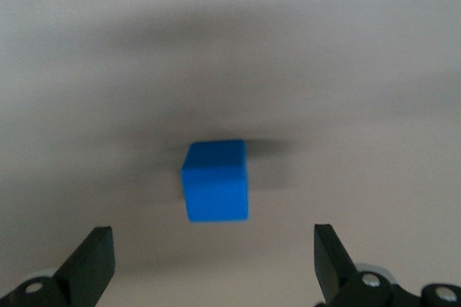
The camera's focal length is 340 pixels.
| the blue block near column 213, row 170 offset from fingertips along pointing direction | 99 millimetres |
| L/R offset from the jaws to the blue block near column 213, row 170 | 6 millimetres left |
